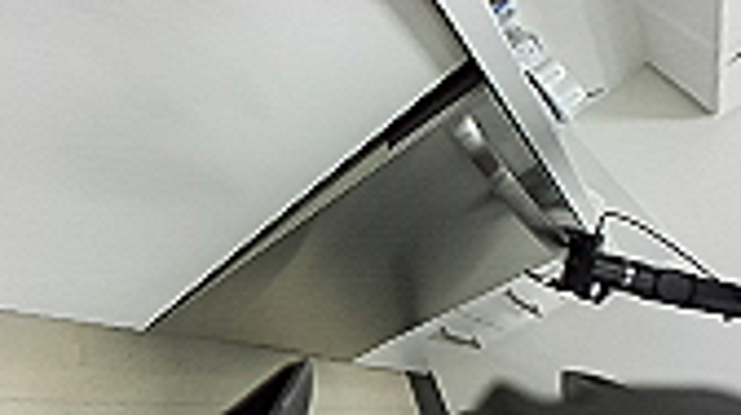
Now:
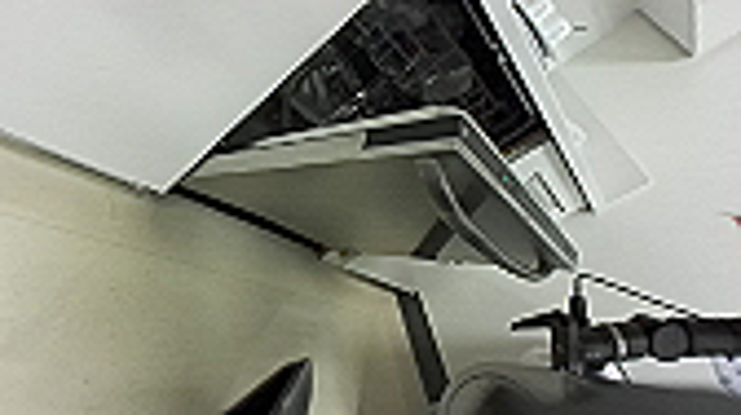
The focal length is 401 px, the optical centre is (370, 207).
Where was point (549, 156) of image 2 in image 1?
hidden
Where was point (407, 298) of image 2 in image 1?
[421, 379]
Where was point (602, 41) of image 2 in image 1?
[611, 96]
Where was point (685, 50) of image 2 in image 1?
[704, 108]
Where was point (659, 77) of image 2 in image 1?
[678, 135]
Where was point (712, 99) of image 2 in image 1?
[739, 159]
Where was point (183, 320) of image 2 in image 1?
out of view
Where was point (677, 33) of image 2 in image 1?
[694, 90]
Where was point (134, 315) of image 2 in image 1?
out of view
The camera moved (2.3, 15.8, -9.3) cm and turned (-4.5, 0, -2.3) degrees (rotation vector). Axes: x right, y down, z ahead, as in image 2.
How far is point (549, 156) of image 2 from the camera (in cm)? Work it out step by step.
In image 1: hidden, so can't triangulate
Depth ≈ 104.5 cm
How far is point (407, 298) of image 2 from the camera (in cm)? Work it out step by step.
In image 1: (421, 379)
Lens distortion: small
Without the rotation = (421, 379) rotated by (4.5, 0, 2.3) degrees = (413, 345)
Disparity in y = 345 − 298 = 47 px
Pixels from centre = 345 − 207 = 138 px
Depth = (focal length × move down − pixels from centre × move ahead) ÷ disparity = (401 × 15.8 − 138 × (-9.3)) ÷ 47 = (6335.8 − (-1283.4)) ÷ 47 = 7619.2 ÷ 47 = 162.1 cm
